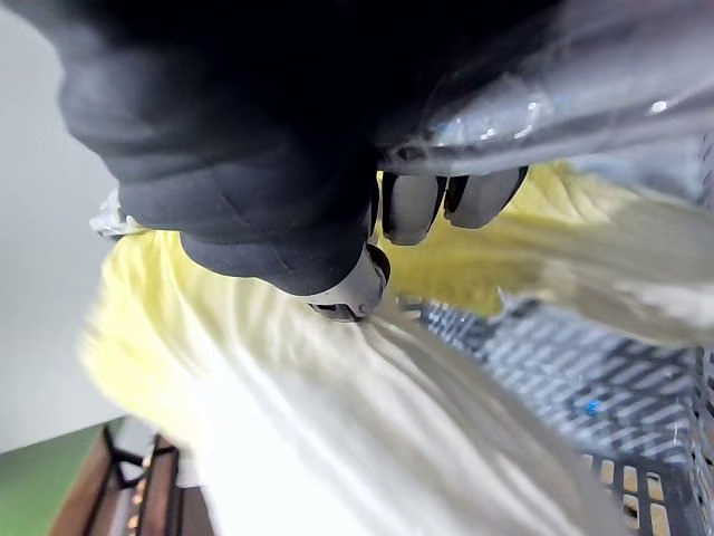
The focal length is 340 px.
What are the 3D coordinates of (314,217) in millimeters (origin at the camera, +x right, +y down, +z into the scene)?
(-6, -11, 62)

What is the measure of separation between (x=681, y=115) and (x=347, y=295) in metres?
0.07

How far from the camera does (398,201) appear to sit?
87 millimetres

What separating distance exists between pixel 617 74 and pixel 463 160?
2.5 cm

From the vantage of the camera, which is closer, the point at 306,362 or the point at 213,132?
the point at 213,132

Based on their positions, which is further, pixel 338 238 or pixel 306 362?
pixel 306 362

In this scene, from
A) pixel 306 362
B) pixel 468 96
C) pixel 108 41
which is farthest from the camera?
pixel 306 362

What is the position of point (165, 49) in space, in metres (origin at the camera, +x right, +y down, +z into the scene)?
(-0.020, -0.025, 0.037)

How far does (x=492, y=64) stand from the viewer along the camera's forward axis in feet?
0.17

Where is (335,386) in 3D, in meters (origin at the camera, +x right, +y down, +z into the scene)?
(-0.003, 0.034, 0.107)

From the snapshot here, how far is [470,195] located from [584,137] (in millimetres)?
34

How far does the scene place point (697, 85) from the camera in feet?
0.14

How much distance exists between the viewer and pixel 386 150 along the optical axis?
6.6cm

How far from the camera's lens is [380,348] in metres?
0.11

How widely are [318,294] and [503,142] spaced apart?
0.176 ft

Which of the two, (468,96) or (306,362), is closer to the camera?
(468,96)

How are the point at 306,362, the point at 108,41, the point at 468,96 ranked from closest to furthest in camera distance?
the point at 108,41
the point at 468,96
the point at 306,362

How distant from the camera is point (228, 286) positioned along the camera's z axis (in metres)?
0.13

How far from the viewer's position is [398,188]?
8.2 centimetres

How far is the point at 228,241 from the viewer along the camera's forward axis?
0.06m

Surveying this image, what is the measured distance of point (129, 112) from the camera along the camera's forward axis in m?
0.04
